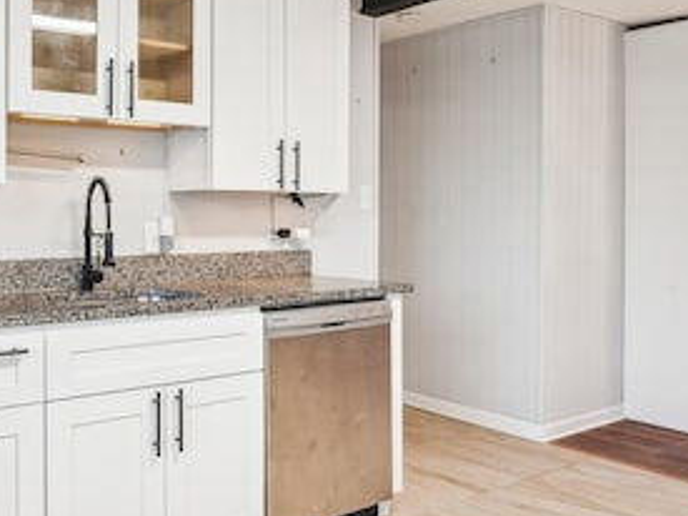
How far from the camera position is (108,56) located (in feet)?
8.90

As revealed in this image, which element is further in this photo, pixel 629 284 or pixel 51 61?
pixel 629 284

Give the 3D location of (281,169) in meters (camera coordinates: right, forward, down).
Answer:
(-0.29, 3.33, -0.39)

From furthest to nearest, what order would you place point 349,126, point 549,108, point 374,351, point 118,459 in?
1. point 549,108
2. point 349,126
3. point 374,351
4. point 118,459

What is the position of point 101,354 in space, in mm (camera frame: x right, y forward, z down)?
(-782, 2368, 310)

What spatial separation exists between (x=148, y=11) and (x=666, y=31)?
334 centimetres

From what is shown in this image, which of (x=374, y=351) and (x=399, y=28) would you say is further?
(x=399, y=28)

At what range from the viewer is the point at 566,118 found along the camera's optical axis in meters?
4.74

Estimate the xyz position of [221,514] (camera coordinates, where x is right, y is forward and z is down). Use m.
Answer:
(-0.45, 2.72, 0.91)

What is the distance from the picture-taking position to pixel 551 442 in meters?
4.62

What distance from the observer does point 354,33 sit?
13.6ft

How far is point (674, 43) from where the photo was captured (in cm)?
490

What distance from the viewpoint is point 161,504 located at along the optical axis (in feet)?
8.35

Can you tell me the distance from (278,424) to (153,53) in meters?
1.51

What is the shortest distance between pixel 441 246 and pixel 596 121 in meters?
1.18

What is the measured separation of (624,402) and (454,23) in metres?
2.58

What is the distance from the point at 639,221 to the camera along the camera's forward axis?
510 cm

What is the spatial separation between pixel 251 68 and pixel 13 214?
3.80 ft

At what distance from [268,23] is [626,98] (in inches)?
109

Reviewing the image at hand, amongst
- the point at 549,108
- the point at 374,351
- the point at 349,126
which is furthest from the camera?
the point at 549,108

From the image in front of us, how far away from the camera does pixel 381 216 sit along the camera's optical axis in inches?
215

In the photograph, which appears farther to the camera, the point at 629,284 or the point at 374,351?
the point at 629,284

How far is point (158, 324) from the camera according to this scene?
99.2 inches
